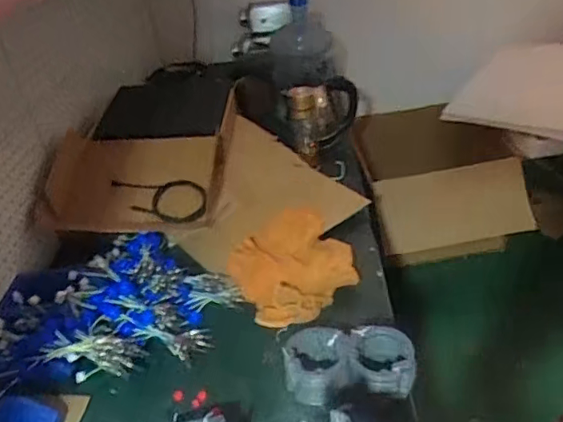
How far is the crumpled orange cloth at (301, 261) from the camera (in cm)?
108.7
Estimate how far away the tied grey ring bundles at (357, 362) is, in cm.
84.4
